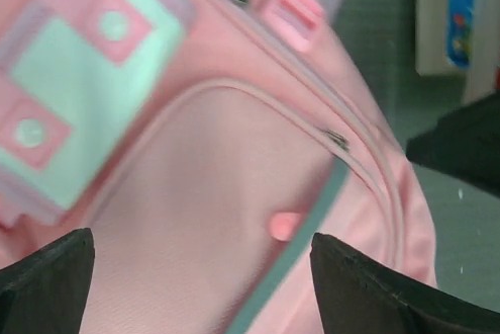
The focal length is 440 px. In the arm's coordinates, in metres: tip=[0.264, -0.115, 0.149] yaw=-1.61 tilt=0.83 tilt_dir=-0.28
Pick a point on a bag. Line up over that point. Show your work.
Bag: at (184, 166)
Going straight down, the gripper lands at: (164, 213)
Offset right in the image ~ 0.011 m
Offset up in the image ~ 0.023 m
Image right, in the arm's axes = (cos(yaw), sin(yaw)) = (cos(-1.61), sin(-1.61)) = (-0.039, -0.999)
Image up, in the arm's axes = (-sin(yaw), cos(yaw)) = (0.999, -0.039)
Move = offset right * image right + offset up * image up = 0.011 * (-0.039, -0.999) + 0.023 * (0.999, -0.039) = (0.023, -0.012) m
Target = tip + move = (0.264, -0.115) + (0.023, -0.012) = (0.287, -0.127) m
Length of the move = sqrt(0.023**2 + (-0.012)**2) = 0.026 m
Already lined up (within 0.02 m)? 0.026 >= 0.02, so no
